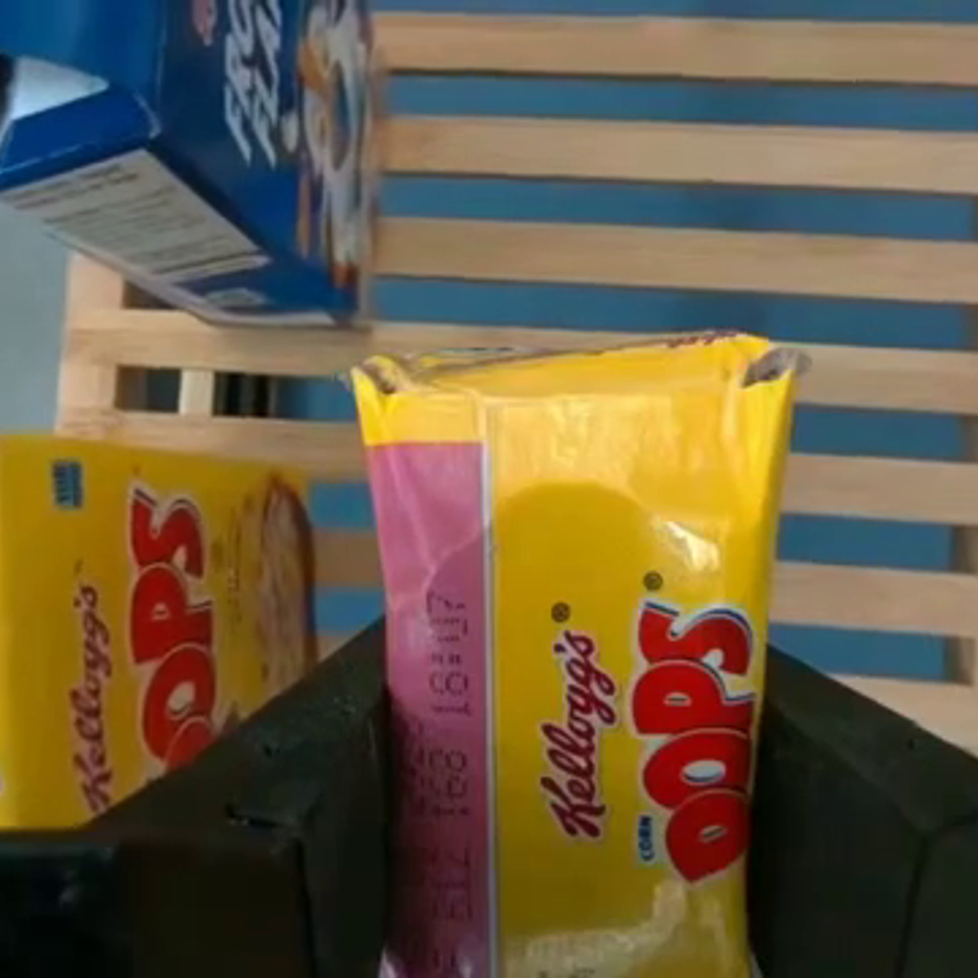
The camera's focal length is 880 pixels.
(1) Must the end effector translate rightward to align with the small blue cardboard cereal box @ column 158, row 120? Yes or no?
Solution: no
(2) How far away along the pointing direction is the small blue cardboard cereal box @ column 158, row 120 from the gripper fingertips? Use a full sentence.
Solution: Counting only the direction the gripper points, the small blue cardboard cereal box @ column 158, row 120 is ahead of the jaw tips by 0.022 meters.
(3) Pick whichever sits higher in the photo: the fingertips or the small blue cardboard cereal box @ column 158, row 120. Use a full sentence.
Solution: In the photo, the small blue cardboard cereal box @ column 158, row 120 appears higher than the fingertips.
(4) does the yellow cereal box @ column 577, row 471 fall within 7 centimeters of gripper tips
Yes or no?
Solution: yes
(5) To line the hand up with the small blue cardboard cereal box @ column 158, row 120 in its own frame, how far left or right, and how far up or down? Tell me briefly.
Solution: Move the gripper 0.049 meters left and 0.062 meters up.
